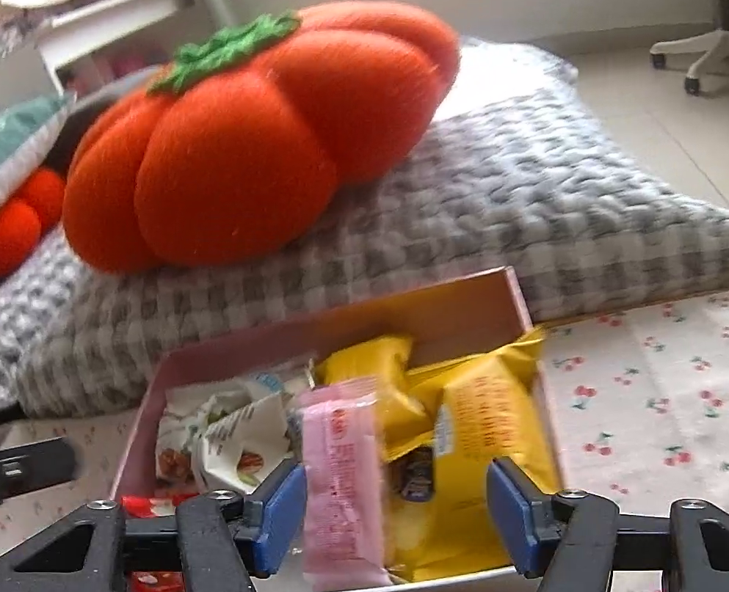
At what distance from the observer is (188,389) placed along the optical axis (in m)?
0.347

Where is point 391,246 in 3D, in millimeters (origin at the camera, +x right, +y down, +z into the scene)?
(18, -33, 366)

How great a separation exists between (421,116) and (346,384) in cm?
20.5

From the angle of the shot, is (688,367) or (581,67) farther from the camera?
(581,67)

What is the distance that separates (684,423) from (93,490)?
39.8 centimetres

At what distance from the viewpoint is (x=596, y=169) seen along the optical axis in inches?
14.08

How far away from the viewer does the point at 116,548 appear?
7.3 cm

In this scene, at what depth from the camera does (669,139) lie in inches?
45.97

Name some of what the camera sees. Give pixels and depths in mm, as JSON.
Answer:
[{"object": "pink packet", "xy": [342, 485], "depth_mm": 222}, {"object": "orange cushion", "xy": [250, 147], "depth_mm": 324}]

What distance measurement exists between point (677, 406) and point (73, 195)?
0.445m

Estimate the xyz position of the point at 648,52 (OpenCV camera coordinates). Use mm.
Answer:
(1028, -927, 1697)

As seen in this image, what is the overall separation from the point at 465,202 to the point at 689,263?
0.521 feet

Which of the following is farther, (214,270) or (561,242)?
(214,270)

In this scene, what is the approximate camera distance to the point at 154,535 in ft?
0.275

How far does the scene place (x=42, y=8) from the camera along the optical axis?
4.519 feet

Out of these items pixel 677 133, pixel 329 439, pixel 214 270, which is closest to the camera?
pixel 329 439

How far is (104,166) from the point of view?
0.372m

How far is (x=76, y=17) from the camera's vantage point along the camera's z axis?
1.140m
